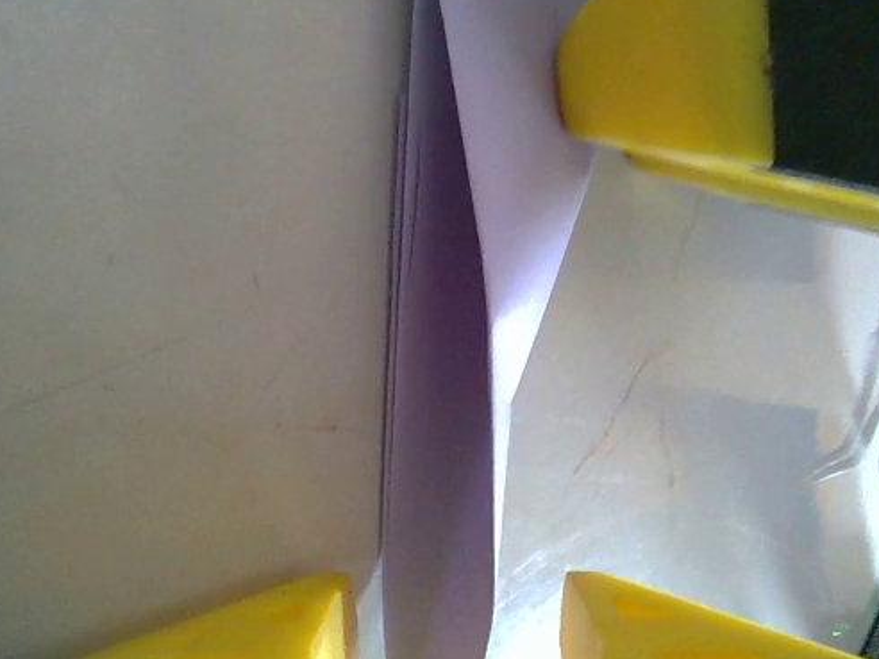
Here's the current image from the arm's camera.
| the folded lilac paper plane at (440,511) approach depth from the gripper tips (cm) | 2.0 |
